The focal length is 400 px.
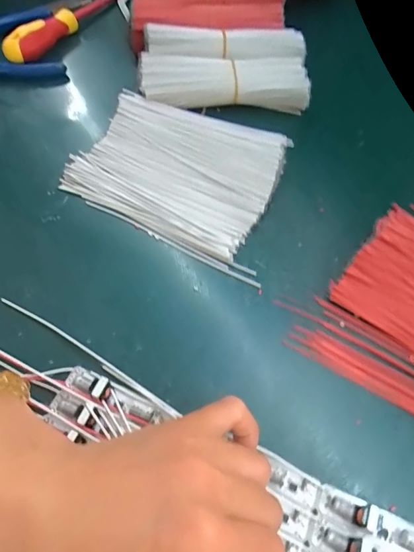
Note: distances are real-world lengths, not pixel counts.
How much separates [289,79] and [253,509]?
1.087 feet

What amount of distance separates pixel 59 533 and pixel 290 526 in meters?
0.12

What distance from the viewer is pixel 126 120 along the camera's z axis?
333 millimetres

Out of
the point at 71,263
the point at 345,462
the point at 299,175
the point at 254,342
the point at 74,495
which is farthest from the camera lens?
the point at 299,175

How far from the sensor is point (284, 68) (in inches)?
13.89

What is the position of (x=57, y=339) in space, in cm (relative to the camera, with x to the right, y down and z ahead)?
(-9.1, 3.9, 24.2)

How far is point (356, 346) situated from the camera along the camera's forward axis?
25.6 centimetres

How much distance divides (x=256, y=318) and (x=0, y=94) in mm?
297

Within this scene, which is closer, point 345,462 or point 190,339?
point 345,462

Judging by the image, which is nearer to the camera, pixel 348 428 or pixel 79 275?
pixel 348 428

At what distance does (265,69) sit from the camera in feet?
1.16

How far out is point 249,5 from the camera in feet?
1.28

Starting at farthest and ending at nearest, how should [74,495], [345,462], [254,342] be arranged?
1. [254,342]
2. [345,462]
3. [74,495]

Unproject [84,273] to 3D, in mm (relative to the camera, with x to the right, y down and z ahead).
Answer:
(-84, -2, 272)

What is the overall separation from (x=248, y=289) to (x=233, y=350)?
0.04m

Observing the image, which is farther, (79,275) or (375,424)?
(79,275)

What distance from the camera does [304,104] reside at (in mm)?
362

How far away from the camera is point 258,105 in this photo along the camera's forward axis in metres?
0.36

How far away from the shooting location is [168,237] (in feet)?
0.94

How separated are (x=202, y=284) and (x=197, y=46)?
0.23m

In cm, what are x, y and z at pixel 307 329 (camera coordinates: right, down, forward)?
(6.5, 3.4, 25.6)

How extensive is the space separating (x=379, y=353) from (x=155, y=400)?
14.4 cm

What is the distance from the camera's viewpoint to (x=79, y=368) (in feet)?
0.77
